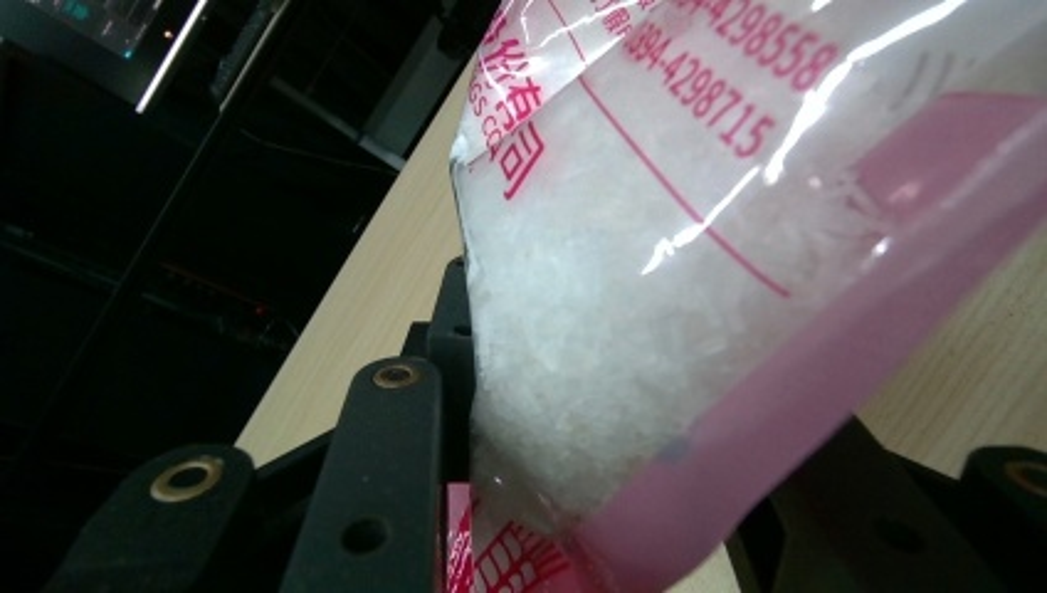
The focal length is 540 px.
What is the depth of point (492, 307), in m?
0.08
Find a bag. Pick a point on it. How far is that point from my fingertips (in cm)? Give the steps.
Where the fingertips would meet: at (569, 332), depth ≈ 11.4 cm
Bag: at (692, 248), depth ≈ 6.1 cm
Ahead = object depth − fingertip depth = 6.1 − 11.4 = -5.3 cm
Right of the fingertips ≈ 1.0 cm
Down from the fingertips ≈ -1.3 cm
Straight-line distance = √(ahead² + right² + down²) = √((-5.3)² + 1.0² + (-1.3)²) = 5.5 cm
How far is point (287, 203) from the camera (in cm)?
159.8
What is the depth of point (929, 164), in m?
0.05
